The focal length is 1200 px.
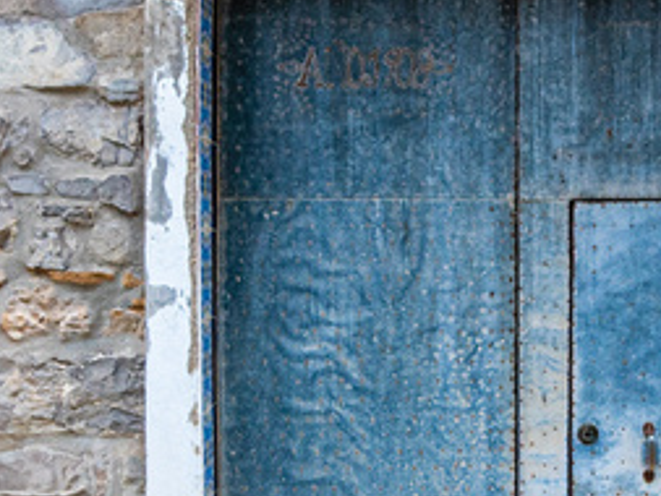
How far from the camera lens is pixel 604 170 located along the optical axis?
2613 mm

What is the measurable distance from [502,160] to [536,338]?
1.32 ft

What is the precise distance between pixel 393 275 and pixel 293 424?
0.39 metres

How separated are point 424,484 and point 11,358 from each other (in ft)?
2.96

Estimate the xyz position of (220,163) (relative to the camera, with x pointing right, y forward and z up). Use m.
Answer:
(-0.23, 2.67, 0.18)

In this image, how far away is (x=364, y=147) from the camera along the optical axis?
2662 mm

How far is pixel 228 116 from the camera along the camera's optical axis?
268 centimetres

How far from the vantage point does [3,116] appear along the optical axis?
2543mm

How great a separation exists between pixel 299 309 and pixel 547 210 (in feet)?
1.93

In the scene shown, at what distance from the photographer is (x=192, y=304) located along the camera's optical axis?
2.48 m

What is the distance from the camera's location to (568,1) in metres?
2.63

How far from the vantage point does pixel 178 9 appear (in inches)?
97.2

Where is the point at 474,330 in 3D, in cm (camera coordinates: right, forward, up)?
(32, 264, -18)

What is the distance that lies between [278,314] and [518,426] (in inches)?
23.1

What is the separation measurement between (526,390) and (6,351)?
1.09m

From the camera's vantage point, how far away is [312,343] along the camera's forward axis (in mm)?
2671

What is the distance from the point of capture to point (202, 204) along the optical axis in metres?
2.56

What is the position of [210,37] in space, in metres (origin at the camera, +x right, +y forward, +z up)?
(-0.25, 2.64, 0.45)
